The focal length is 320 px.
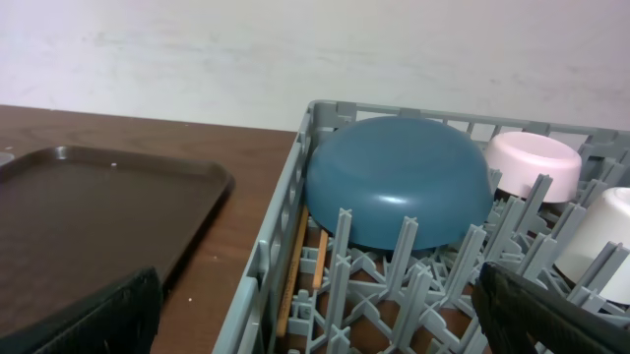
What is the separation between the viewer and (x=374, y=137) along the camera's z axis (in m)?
0.336

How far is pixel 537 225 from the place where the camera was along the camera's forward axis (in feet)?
1.228

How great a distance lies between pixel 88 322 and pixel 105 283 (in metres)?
0.270

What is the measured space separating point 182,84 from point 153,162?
19.8 centimetres

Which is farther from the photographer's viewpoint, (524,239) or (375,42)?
(375,42)

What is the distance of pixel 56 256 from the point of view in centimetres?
31.0

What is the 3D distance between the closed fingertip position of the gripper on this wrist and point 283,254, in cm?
16.6

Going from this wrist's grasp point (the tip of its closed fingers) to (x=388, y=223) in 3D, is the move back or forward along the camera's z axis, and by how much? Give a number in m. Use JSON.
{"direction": "forward", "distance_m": 0.177}

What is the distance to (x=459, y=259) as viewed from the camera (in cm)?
26.8

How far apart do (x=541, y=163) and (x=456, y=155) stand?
0.437 ft

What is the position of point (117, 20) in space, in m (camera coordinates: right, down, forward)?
(-0.339, -0.272, 0.552)

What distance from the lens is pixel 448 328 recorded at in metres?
0.266

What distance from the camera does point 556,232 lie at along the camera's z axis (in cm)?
30.3

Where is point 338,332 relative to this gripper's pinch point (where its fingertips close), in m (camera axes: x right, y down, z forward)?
(0.019, 0.080, 0.137)

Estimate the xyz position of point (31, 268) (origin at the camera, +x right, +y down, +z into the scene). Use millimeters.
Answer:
(-262, 87, 295)

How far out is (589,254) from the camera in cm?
28.3

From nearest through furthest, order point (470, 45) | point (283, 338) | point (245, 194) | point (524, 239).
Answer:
1. point (283, 338)
2. point (524, 239)
3. point (245, 194)
4. point (470, 45)

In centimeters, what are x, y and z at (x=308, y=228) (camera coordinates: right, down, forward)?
(-0.4, 6.0, 36.0)

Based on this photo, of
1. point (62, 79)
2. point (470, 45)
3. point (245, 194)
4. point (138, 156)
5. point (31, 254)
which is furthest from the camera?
point (62, 79)

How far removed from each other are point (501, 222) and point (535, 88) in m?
0.364

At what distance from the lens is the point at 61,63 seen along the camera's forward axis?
1.960 ft

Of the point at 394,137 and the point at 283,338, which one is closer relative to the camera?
the point at 283,338

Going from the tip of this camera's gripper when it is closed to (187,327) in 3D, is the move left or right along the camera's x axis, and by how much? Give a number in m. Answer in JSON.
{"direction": "left", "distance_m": 0.101}

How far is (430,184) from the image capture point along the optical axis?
0.901 feet

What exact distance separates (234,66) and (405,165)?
40.7cm

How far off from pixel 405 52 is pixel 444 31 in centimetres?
6.8
